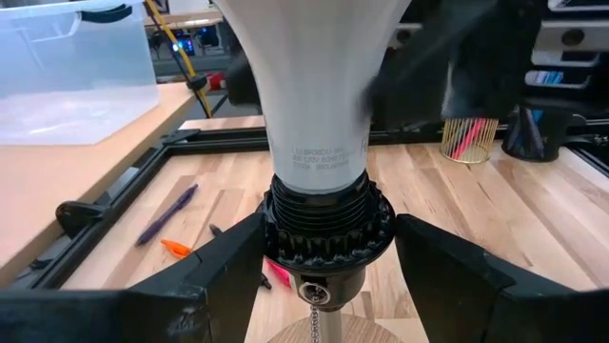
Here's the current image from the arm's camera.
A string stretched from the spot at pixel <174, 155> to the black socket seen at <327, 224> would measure 57.2 cm.
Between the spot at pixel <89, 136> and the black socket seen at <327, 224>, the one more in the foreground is the black socket seen at <327, 224>.
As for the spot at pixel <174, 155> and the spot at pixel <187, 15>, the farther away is the spot at pixel <187, 15>.
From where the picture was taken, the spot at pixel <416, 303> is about 9.1 cm away.
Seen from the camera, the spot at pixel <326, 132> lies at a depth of 7.9 cm.
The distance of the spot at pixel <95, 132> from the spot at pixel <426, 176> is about 67.4 cm.
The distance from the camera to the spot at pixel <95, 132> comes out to 65.9 cm.
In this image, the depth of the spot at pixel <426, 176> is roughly 47.0 cm.
